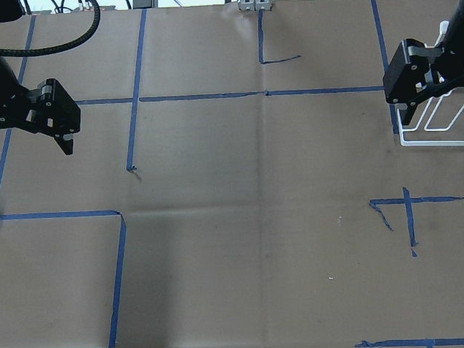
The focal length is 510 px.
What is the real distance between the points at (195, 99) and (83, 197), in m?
0.281
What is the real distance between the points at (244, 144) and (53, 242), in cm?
37.8
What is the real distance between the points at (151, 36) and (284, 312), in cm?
63.1
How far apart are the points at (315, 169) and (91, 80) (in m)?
0.484
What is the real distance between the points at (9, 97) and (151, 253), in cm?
42.6
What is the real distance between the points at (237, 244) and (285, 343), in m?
0.183
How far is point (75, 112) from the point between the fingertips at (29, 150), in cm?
8.8
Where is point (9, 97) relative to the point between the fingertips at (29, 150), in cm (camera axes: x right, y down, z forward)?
3.0, -3.5, -11.1
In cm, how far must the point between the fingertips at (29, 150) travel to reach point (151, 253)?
31.9
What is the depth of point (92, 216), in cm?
89.7
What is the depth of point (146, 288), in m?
0.835
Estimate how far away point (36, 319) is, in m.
0.826
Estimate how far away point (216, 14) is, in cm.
107.9
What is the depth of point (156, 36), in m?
1.052
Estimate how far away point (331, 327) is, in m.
0.794
